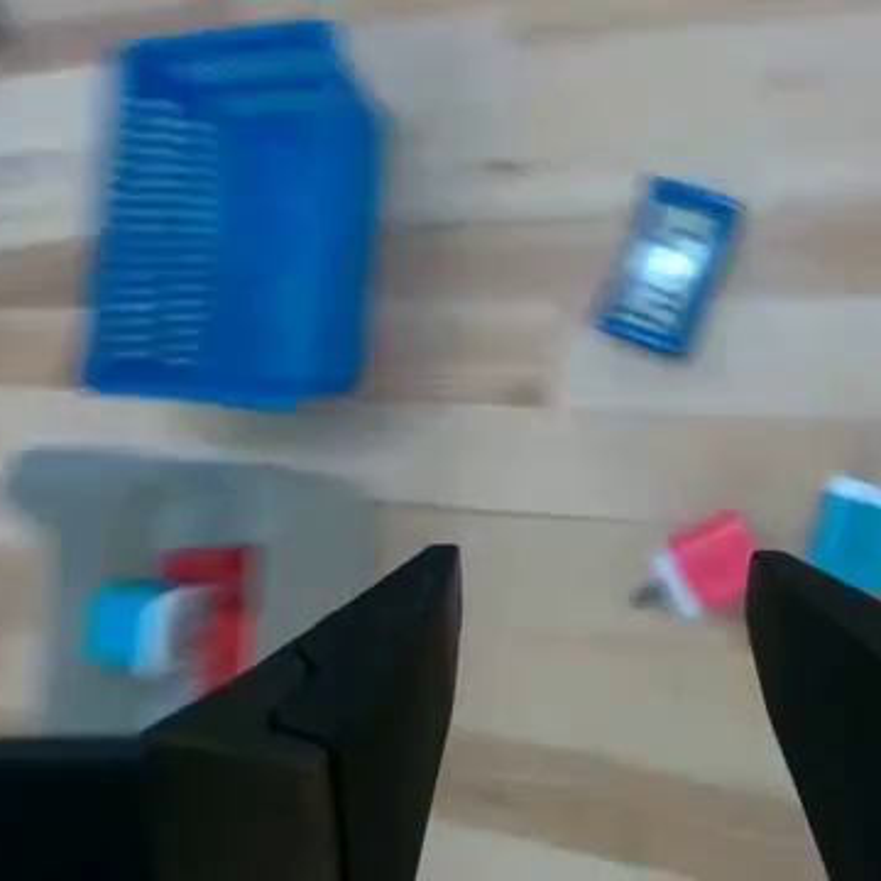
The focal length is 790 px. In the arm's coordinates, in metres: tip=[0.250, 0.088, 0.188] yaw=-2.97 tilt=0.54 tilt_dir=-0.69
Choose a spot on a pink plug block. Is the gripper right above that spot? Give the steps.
Pink plug block: at (703, 561)
Spot straight below the gripper: (759, 516)
Offset right in the picture ≈ -0.017 m
Offset up in the picture ≈ -0.014 m
Picture right, in the arm's axes = (cos(yaw), sin(yaw)) = (cos(-2.97), sin(-2.97)) = (-0.985, -0.171)
Picture up, in the arm's axes = (-sin(yaw), cos(yaw)) = (0.171, -0.985)
Move = offset right × picture right + offset up × picture up = -0.017 × (-0.985, -0.171) + (-0.014) × (0.171, -0.985) = (0.014, 0.017) m
New position = tip + move = (0.250, 0.088) + (0.014, 0.017) = (0.264, 0.105) m
Length of the move = √(0.014² + 0.017²) = 0.022 m
Lined up (within 0.02 m)? 0.022 ≥ 0.02, so no
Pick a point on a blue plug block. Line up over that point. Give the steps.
Blue plug block: at (860, 534)
Spot straight below the gripper: (759, 516)
Offset right in the picture ≈ 0.035 m
Offset up in the picture ≈ -0.005 m
Picture right, in the arm's axes = (cos(yaw), sin(yaw)) = (cos(-2.97), sin(-2.97)) = (-0.985, -0.171)
Picture up, in the arm's axes = (-sin(yaw), cos(yaw)) = (0.171, -0.985)
Move = offset right × picture right + offset up × picture up = 0.035 × (-0.985, -0.171) + (-0.005) × (0.171, -0.985) = (-0.035, -0.001) m
New position = tip + move = (0.250, 0.088) + (-0.035, -0.001) = (0.215, 0.087) m
Length of the move = √((-0.035)² + (-0.001)²) = 0.035 m
Lined up already (within 0.02 m)? 0.035 ≥ 0.02, so no
